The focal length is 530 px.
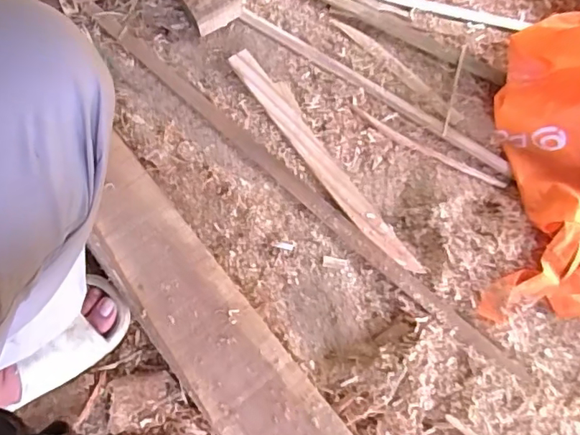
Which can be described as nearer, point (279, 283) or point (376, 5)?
point (279, 283)

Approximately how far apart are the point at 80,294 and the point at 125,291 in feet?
0.245

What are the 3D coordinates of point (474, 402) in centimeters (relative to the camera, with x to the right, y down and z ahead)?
(21.6, 22.6, 72.2)

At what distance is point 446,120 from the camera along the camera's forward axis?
0.867 meters

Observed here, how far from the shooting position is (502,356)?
0.743 m

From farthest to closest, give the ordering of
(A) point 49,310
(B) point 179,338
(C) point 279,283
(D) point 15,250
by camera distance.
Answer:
(C) point 279,283
(B) point 179,338
(A) point 49,310
(D) point 15,250

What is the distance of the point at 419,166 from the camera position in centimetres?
85.3

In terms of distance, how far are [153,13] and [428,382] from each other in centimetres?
69.7

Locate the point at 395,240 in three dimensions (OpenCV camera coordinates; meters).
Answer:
(0.138, 0.031, 0.787)

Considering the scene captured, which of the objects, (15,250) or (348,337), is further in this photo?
(348,337)

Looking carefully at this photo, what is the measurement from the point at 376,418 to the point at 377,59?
1.759 feet

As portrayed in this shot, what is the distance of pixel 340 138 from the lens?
0.837 m

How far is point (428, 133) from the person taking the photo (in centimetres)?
86.7

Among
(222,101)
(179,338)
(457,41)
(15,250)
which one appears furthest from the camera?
(457,41)

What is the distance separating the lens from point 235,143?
795mm

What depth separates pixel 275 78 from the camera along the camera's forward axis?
86.3cm

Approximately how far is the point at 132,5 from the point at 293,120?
34.7cm

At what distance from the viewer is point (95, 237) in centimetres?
65.7

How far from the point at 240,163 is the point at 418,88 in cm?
31.4

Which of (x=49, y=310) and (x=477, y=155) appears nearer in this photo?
(x=49, y=310)

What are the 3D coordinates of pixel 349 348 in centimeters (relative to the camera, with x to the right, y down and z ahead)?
(7.0, 17.1, 73.4)

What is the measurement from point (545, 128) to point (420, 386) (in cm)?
41.8

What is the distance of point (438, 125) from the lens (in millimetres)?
868
